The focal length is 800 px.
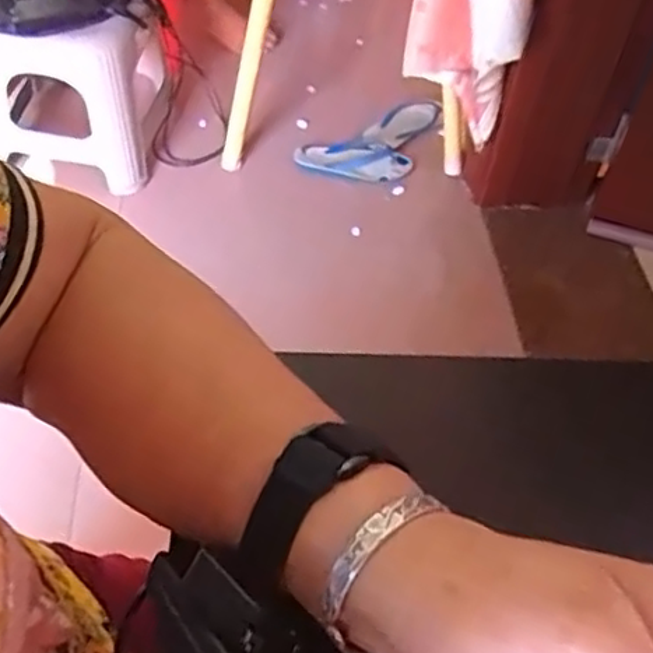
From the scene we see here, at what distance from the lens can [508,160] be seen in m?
1.83

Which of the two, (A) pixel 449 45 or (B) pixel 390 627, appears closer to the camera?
(B) pixel 390 627

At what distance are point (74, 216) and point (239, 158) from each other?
1.26m

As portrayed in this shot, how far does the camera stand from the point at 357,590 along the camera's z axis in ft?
0.81

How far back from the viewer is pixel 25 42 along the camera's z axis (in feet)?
4.30

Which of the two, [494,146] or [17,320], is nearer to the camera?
[17,320]

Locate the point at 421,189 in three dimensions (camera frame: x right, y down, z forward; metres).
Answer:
(0.197, -0.285, 1.625)

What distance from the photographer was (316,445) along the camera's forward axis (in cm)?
27.4

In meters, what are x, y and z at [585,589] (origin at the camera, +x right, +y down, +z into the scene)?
(0.067, 0.068, 0.214)

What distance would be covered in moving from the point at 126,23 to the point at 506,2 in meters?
0.66

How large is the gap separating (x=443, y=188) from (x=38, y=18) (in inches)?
32.92

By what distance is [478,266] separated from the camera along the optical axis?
1.49 metres

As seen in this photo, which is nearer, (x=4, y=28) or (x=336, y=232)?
(x=4, y=28)

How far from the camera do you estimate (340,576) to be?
250 millimetres

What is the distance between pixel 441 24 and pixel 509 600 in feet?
4.05

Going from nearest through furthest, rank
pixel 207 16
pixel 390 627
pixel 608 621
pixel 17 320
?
1. pixel 608 621
2. pixel 390 627
3. pixel 17 320
4. pixel 207 16

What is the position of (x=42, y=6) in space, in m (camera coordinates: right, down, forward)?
(-0.482, -0.544, 1.308)

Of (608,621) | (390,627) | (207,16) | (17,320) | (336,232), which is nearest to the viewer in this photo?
(608,621)

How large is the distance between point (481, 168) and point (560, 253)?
0.37 m

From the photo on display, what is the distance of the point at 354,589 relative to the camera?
0.816ft

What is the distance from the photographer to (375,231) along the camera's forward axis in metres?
1.54

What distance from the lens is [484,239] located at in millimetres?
1544

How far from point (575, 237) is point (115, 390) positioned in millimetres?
1411
